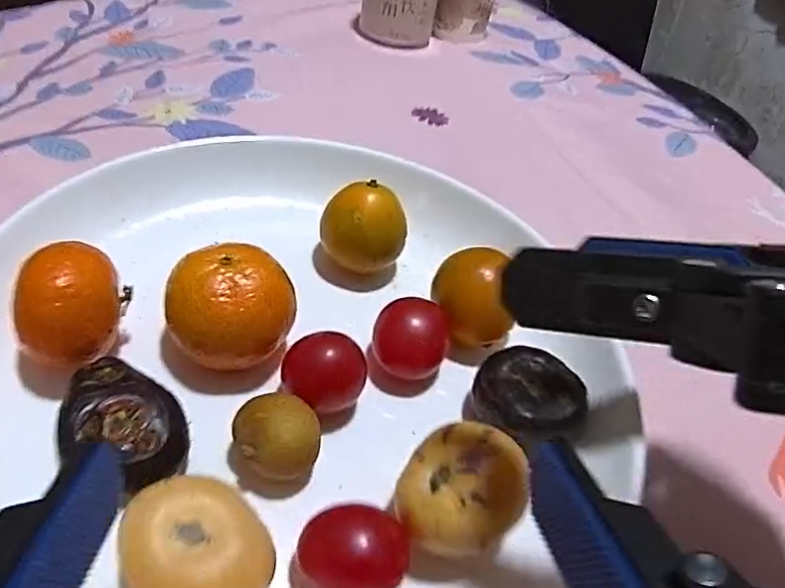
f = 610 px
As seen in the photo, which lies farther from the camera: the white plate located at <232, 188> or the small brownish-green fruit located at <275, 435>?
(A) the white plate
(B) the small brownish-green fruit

(A) the white plate

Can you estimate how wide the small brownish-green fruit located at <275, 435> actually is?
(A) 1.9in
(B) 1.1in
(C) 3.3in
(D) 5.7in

(B) 1.1in

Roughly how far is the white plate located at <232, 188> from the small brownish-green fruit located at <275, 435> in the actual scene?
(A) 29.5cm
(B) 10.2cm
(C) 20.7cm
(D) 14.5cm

(D) 14.5cm

